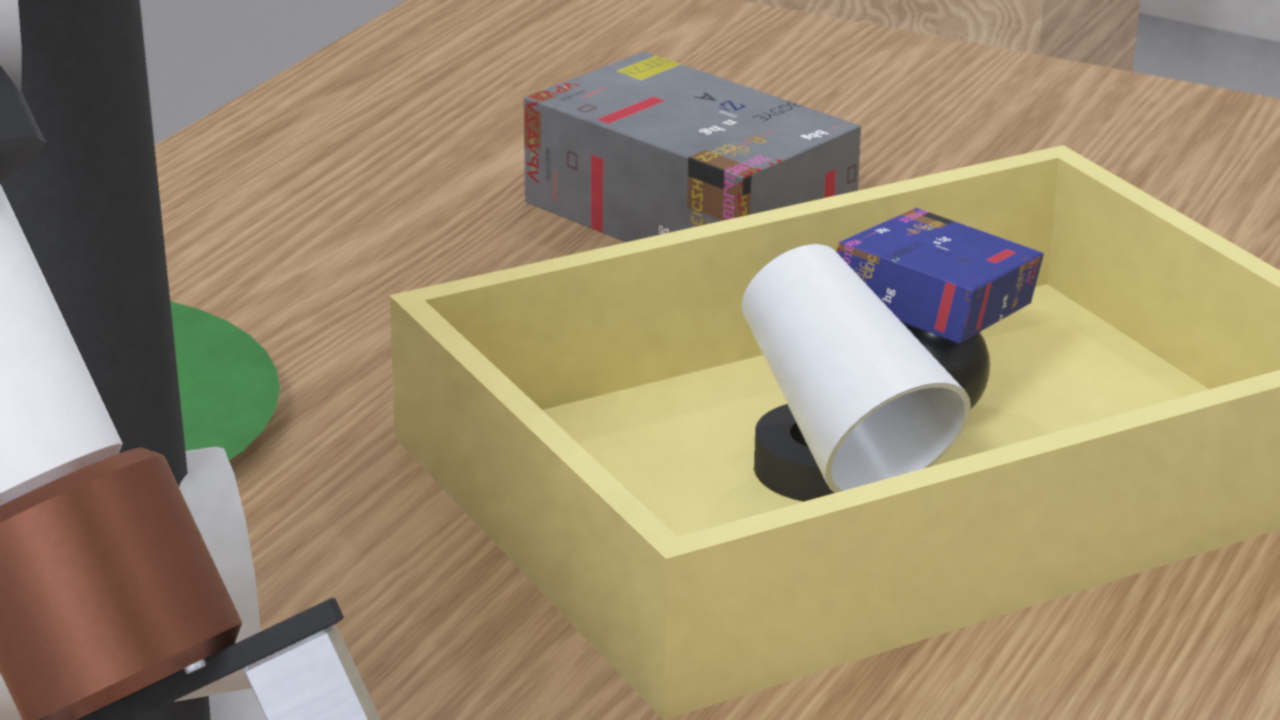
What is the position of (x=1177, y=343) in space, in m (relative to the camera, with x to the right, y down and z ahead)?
(0.264, -0.008, 1.354)

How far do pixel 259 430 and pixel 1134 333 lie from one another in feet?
1.449

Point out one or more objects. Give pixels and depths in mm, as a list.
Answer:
- box (943,273): 1252 mm

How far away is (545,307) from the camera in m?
1.292

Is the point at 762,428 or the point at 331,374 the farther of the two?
the point at 331,374

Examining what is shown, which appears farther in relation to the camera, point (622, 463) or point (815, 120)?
point (815, 120)

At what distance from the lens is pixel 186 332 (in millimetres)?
1363

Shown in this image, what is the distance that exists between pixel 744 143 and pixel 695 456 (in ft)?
0.781

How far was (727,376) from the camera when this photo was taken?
134.8 cm

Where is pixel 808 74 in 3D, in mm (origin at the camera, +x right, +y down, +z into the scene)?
(105, -178, 1713)

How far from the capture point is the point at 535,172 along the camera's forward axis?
1522 mm

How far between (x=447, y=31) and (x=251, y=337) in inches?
18.58

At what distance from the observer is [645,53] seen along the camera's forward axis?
1.567 meters

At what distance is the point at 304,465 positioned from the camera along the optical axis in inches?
50.08

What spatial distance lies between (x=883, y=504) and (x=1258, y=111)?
2.166 feet

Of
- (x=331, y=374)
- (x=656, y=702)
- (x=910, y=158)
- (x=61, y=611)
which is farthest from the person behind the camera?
(x=910, y=158)

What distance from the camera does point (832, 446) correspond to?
1.179 m

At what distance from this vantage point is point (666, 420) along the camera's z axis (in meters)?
1.307
